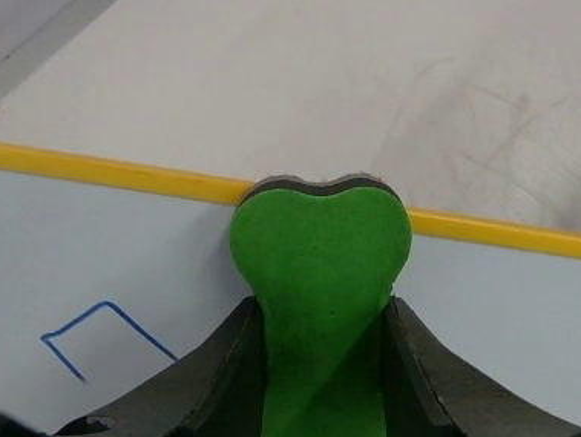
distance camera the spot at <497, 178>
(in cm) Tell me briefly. Looks like 37.3 centimetres.
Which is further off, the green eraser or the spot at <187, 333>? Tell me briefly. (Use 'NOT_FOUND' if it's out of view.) the spot at <187, 333>
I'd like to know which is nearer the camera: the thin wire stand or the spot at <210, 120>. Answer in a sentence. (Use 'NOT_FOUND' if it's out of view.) NOT_FOUND
